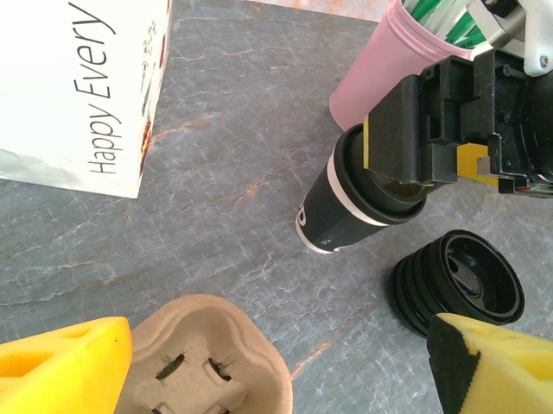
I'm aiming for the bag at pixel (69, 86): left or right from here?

left

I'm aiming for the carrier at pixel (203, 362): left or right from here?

left

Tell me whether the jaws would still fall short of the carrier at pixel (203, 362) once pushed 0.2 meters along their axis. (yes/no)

No.

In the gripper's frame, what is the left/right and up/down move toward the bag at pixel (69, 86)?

Aligning the claw with the bag at pixel (69, 86) in the gripper frame takes 12.3 centimeters to the left and 5.0 centimeters up.

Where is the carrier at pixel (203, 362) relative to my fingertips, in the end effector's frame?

It's 5.1 centimeters to the left, 13.1 centimeters down and 9.8 centimeters forward in the gripper's frame.

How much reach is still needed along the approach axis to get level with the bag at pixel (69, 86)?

14.0 centimeters more.

